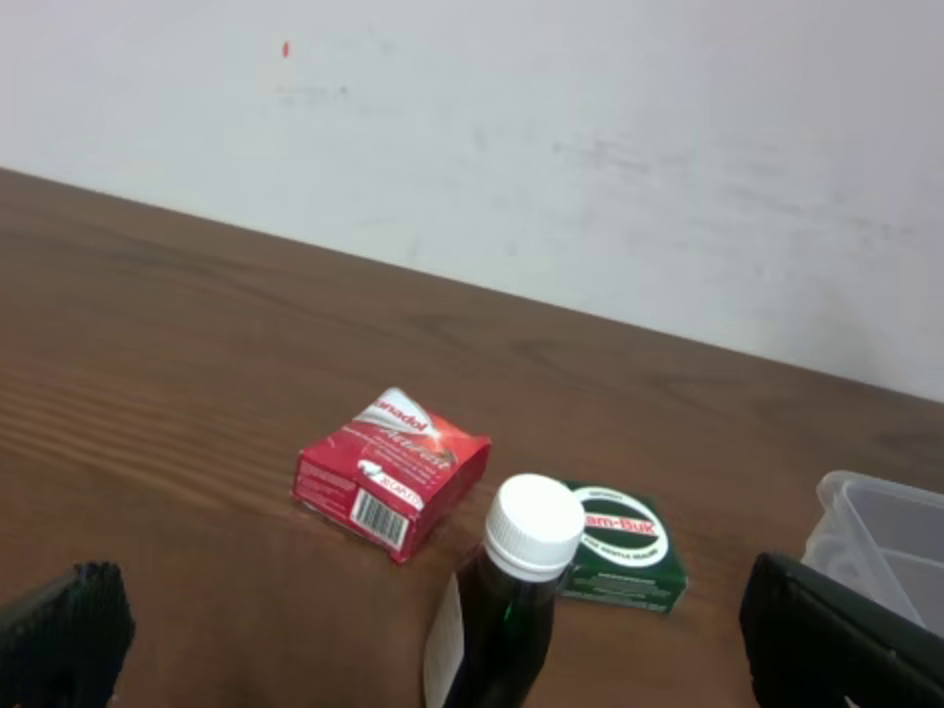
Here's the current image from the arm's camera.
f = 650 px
Input: how far ahead along the gripper direction is the bottle
Use centimetres. No need to be exact. Spell it out.
Output: Eight centimetres
Input: Do the fingers need to come up or go down in the wrist cam's view to aim at the bottle?
Output: Down
Input: How far do I shift left or right to line up with the white cap in centimetres? No need to be exact. Spell it out.
Output: Right by four centimetres
Input: What is the Euclidean distance from the gripper fingertips to the red box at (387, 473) in centimetres? No need to be exact. Spell it out.
Output: Twenty-two centimetres
Input: gripper has to go right for the bottle?
Output: Yes
Input: What is the distance between the camera and the white cap in centimetres? No need to be exact. Spell it out.
Output: Twenty centimetres
